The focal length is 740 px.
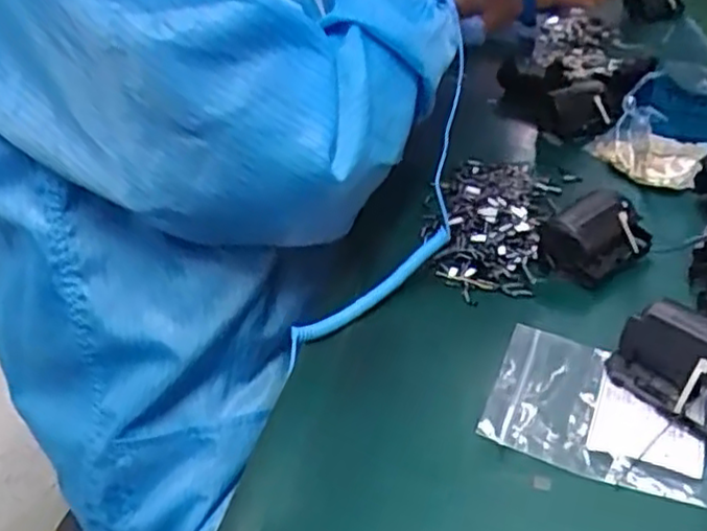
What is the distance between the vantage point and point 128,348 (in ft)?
1.654

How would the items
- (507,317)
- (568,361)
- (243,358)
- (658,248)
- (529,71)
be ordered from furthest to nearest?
(529,71)
(243,358)
(658,248)
(507,317)
(568,361)

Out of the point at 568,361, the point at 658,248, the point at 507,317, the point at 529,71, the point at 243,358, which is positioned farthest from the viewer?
the point at 529,71

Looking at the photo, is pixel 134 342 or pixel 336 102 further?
pixel 134 342

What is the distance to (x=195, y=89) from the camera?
0.400 m

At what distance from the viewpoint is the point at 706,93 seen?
0.615 metres

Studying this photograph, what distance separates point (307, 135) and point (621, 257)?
0.228 meters

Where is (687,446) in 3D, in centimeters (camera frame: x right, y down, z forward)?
(15.8, 8.6, 35.1)

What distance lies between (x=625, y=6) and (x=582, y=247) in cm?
73.8

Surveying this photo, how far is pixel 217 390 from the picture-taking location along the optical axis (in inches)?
21.21

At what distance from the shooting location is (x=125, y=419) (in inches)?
20.30

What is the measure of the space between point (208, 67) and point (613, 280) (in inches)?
11.36

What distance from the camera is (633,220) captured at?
49.7 cm

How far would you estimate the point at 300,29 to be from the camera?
0.420m

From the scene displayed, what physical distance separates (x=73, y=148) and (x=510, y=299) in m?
0.285

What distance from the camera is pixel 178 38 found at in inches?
15.37

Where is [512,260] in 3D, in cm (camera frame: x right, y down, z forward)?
(10.7, -0.3, 50.0)

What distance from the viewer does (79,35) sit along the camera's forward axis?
1.294 ft

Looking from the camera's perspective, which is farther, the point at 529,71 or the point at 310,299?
the point at 529,71

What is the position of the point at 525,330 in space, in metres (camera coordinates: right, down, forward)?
(0.099, 0.037, 0.423)

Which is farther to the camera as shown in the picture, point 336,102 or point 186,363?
point 186,363

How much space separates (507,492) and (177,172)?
25.0 cm

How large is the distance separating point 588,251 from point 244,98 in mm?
235
